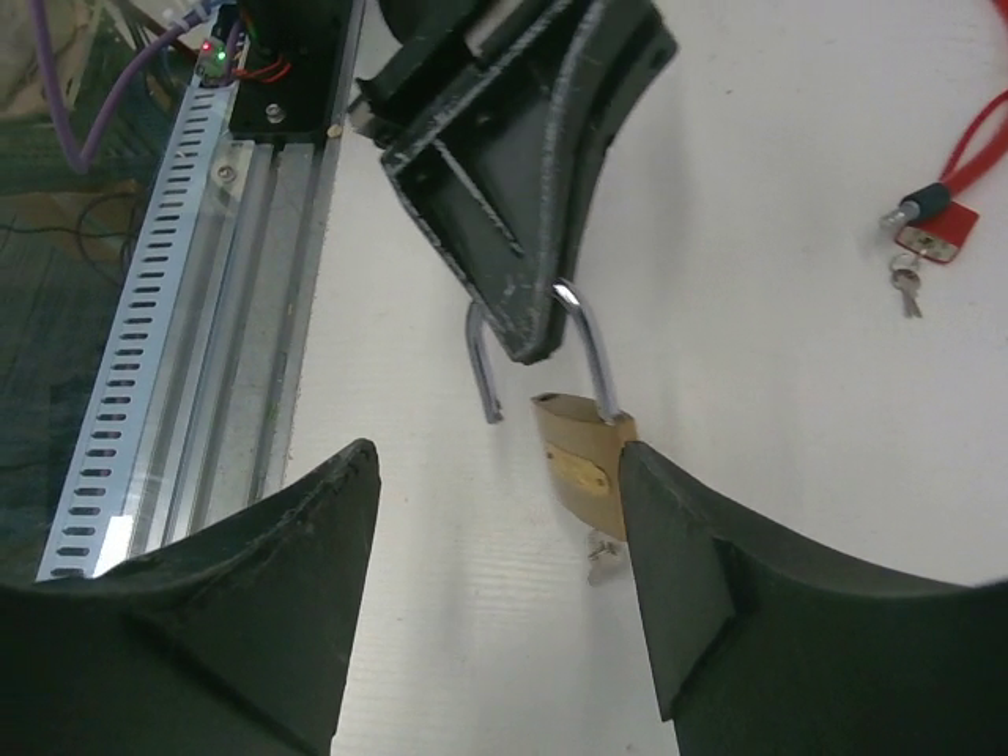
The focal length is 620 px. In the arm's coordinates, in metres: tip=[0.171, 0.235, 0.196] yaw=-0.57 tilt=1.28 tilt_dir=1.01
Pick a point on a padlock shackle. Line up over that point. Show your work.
Padlock shackle: pixel (564, 292)
Going straight down, the gripper lands at: (520, 552)
Gap right in the picture ≈ 0.020 m
Gap up in the picture ≈ 0.067 m
Picture right, in the arm's axes = (cos(yaw), sin(yaw)) = (cos(-0.57), sin(-0.57)) = (0.842, -0.540)
Picture up, in the arm's axes = (-sin(yaw), cos(yaw)) = (0.540, 0.842)
Move = gap right × picture right + gap up × picture up = 0.020 × (0.842, -0.540) + 0.067 × (0.540, 0.842) = (0.053, 0.046) m
New position = tip + move = (0.171, 0.235) + (0.053, 0.046) = (0.224, 0.281) m
Length of the move = √(0.053² + 0.046²) = 0.070 m
Lined up already (within 0.02 m)? 0.070 ≥ 0.02, so no
